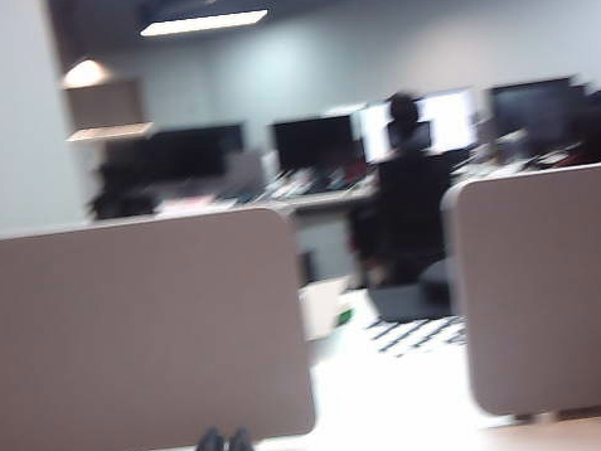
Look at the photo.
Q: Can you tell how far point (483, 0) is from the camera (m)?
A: Approximately 4.23 m.
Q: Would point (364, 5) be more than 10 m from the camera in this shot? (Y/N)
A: N.
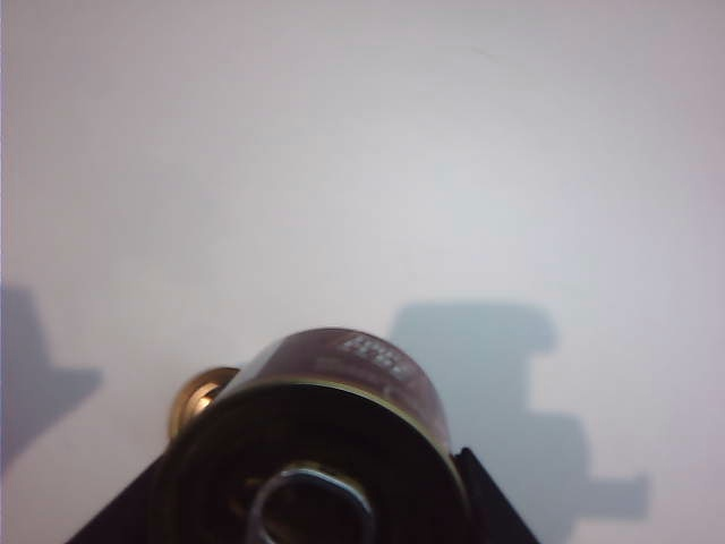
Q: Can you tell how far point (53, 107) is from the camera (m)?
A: Approximately 0.38 m.
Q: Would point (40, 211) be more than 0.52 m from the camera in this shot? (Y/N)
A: N.
